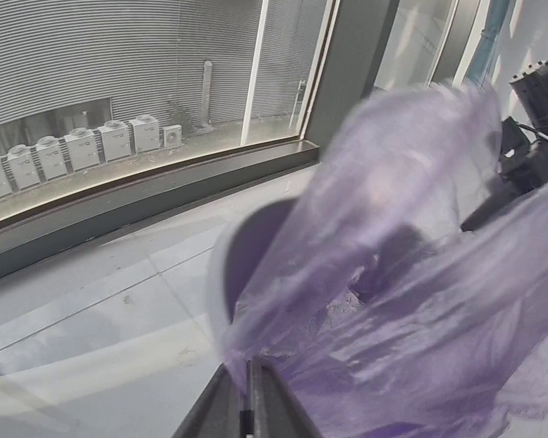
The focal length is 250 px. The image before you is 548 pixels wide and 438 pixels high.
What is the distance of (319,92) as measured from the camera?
2.439 feet

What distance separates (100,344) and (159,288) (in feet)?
0.413

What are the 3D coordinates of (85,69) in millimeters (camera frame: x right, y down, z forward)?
(-291, -246, 305)

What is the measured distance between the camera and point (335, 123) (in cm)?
76.2

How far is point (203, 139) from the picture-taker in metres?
0.576

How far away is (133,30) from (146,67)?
0.228 feet

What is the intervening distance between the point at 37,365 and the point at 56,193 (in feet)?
1.001

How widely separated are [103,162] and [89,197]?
0.073 meters

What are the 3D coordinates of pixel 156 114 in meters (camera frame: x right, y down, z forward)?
(-0.227, -0.211, 0.452)

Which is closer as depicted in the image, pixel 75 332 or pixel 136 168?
pixel 75 332

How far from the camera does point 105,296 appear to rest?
33.3cm

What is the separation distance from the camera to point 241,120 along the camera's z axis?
0.631 meters

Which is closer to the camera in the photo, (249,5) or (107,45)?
(107,45)

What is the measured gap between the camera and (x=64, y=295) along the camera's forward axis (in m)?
0.309

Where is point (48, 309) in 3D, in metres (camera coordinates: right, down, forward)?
(-0.342, 0.138, 0.283)

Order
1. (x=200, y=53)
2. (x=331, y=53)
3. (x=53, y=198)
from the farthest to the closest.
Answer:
(x=331, y=53), (x=200, y=53), (x=53, y=198)

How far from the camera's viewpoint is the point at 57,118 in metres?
0.310

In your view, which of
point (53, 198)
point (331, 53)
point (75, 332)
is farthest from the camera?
point (331, 53)

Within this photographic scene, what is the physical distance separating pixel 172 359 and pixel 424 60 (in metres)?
1.935

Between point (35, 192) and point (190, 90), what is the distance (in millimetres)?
362

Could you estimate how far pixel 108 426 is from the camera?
0.675 ft

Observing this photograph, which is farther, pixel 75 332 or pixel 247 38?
pixel 247 38

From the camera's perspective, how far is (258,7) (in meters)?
0.467
